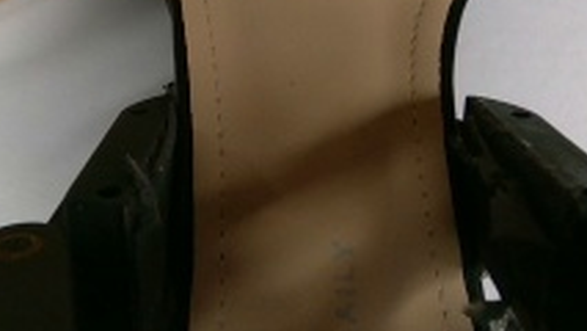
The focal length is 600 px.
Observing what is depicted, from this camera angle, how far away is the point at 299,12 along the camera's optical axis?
8.9 centimetres

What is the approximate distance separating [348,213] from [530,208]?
25 mm

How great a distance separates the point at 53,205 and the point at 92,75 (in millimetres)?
33

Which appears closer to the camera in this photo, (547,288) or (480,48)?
(547,288)

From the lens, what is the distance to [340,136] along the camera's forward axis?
91mm

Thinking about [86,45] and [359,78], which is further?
[86,45]

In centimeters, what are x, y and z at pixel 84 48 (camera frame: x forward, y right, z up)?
(13.9, -5.0, 2.8)

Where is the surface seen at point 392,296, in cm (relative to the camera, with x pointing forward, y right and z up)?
(8.7, 1.4, -1.8)

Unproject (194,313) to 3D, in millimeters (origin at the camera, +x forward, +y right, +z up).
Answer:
(86, -14, -21)

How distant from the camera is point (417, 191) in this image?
0.299ft

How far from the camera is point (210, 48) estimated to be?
0.087 meters

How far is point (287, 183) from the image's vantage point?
0.296 ft

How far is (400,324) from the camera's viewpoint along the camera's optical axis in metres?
0.087

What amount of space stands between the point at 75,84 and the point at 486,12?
105 millimetres

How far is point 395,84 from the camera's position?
3.59 inches

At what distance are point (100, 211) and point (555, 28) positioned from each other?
0.133m

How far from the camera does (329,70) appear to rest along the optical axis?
0.295ft

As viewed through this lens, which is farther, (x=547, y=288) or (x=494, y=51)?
(x=494, y=51)

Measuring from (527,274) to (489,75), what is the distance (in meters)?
0.090

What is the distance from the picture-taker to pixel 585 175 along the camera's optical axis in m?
0.075
